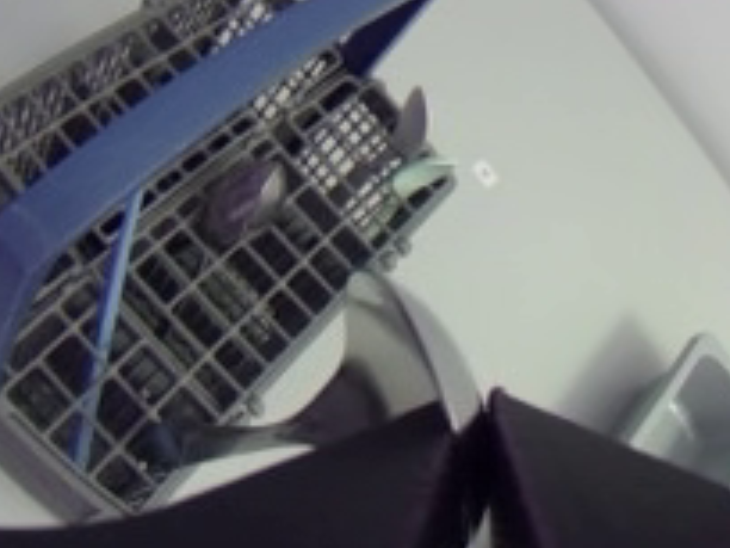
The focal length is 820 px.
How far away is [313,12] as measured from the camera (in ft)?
0.764

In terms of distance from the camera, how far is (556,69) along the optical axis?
64.8cm

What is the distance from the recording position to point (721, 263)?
0.660m

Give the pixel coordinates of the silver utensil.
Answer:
(395,356)

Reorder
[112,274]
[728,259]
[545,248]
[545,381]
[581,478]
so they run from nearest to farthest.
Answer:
[581,478]
[112,274]
[545,381]
[545,248]
[728,259]

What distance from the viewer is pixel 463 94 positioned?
580 mm

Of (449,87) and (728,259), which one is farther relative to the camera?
(728,259)

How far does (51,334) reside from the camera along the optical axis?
264mm

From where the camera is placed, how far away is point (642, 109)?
2.266ft

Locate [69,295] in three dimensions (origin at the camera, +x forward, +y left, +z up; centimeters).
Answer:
(26.7, 10.1, -0.9)

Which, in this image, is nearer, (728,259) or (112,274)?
(112,274)

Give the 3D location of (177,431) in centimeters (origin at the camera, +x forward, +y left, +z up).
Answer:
(27.0, 6.5, -5.4)

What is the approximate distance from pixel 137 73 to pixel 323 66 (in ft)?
0.290

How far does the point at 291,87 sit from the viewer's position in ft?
1.137

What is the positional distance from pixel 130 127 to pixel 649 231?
1.704 ft

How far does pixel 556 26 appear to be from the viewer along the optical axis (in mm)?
673

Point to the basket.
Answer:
[144, 241]

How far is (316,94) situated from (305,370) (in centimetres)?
15.3

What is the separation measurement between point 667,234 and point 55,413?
0.524 metres
